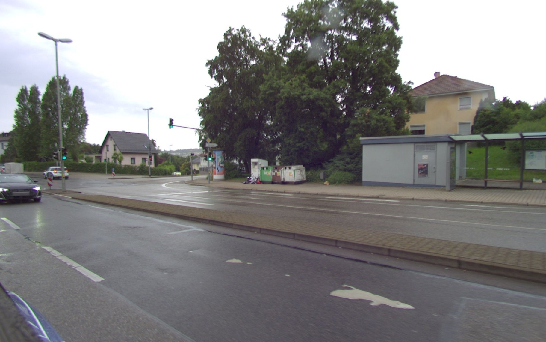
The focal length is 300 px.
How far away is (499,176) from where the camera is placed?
18829mm

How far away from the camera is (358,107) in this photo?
2339 centimetres

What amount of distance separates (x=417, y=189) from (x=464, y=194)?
309 cm

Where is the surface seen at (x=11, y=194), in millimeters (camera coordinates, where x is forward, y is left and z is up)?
(15461, 13558, -1164)

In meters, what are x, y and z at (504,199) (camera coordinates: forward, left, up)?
(12.65, -9.77, -1.17)

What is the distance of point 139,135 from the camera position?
72.7 metres

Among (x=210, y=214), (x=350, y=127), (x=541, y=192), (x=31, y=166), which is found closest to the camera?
(x=210, y=214)

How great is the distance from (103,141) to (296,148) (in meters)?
58.6

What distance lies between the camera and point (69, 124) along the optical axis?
5295cm

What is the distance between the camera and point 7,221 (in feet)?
30.5

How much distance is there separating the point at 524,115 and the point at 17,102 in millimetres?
75131

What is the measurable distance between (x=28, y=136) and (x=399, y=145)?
6415cm

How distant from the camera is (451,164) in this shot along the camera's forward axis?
15986 mm

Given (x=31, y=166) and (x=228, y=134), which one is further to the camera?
(x=31, y=166)

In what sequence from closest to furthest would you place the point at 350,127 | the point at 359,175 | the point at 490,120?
the point at 359,175
the point at 350,127
the point at 490,120

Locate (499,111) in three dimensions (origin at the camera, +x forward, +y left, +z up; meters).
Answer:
(27.87, -21.12, 5.36)

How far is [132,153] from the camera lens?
66.7 meters

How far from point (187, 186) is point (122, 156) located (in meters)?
45.3

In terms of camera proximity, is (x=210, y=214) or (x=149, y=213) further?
(x=149, y=213)

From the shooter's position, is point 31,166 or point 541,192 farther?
point 31,166

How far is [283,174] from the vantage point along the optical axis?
24904mm

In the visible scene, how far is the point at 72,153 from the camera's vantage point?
54.0 meters

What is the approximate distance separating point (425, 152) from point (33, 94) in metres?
67.3
